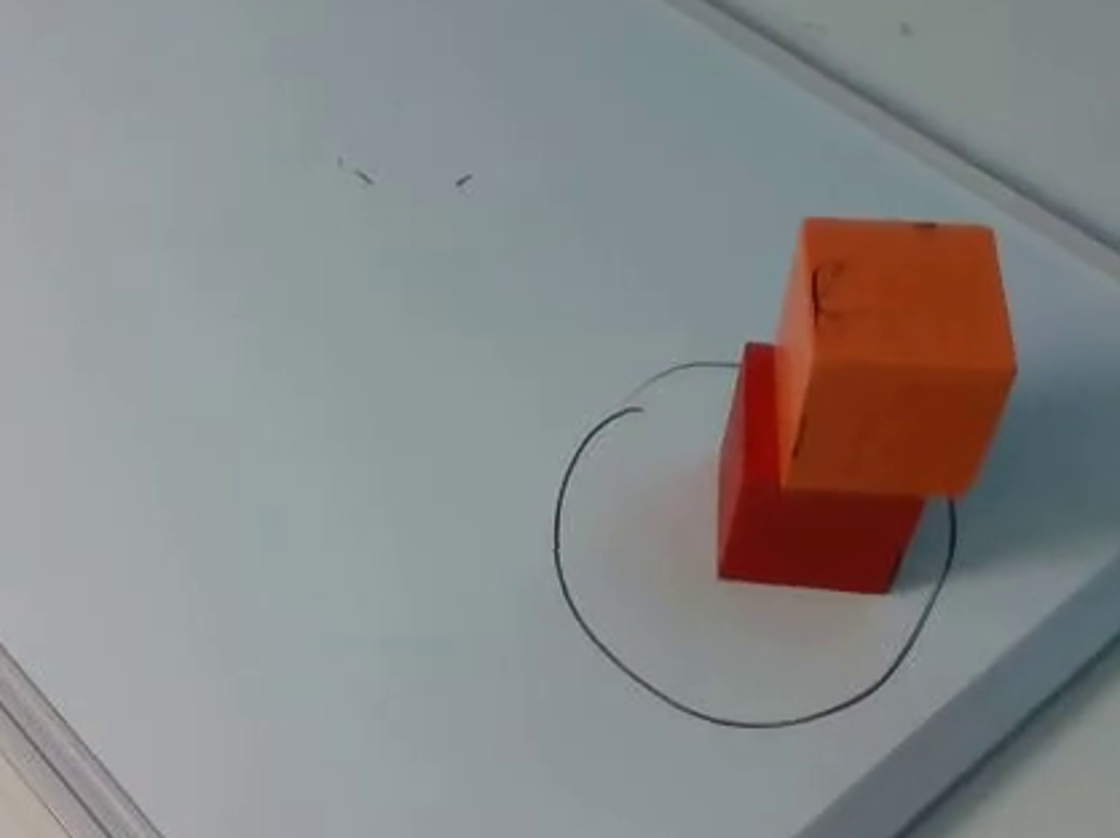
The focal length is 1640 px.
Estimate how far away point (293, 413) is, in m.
0.52
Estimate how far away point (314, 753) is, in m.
0.45
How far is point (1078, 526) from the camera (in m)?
0.50
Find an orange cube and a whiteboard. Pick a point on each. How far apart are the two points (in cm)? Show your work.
Orange cube: pixel (898, 338), depth ≈ 40.5 cm
Whiteboard: pixel (207, 236), depth ≈ 57.4 cm
Difference in the image plane ≈ 20.8 cm
Depth difference = 57.4 - 40.5 = 16.9 cm
Distance = √(difference in the image plane² + depth difference²) = √(20.8² + 16.9²) = 26.8 cm
